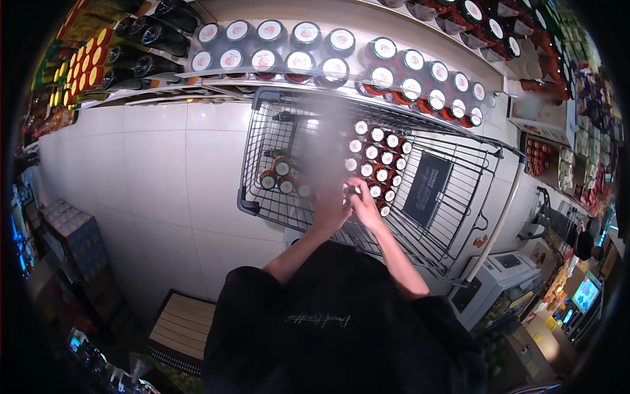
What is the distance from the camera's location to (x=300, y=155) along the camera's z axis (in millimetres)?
1340

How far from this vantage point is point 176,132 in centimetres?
122.1

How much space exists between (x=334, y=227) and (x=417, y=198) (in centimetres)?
45.7

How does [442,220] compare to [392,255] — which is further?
[442,220]

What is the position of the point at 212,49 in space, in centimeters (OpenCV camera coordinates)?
(-23.9, -31.1, 31.1)

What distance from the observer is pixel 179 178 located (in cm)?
134.3

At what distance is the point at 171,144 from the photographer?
1.25m

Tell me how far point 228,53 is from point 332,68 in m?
0.22

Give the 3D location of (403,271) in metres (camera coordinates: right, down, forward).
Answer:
(0.182, 0.180, 0.403)

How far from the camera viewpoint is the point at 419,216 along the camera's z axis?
73.0 cm

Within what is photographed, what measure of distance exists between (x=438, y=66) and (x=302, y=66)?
321 millimetres

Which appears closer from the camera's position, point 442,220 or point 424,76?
point 424,76

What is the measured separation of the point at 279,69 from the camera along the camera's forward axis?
1.123 feet

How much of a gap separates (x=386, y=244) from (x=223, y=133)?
131.4 cm

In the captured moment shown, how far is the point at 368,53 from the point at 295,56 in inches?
6.57

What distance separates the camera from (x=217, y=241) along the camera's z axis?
1.59 metres

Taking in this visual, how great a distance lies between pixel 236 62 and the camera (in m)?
0.33

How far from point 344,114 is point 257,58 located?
532mm

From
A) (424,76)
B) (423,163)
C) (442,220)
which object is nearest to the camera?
(424,76)

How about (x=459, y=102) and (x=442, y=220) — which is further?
(x=442, y=220)

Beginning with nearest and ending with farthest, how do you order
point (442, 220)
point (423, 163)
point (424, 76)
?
point (424, 76), point (442, 220), point (423, 163)

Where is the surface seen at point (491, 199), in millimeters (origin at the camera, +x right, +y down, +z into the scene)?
(1681, 82, 1488)

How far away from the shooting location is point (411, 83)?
0.37 metres
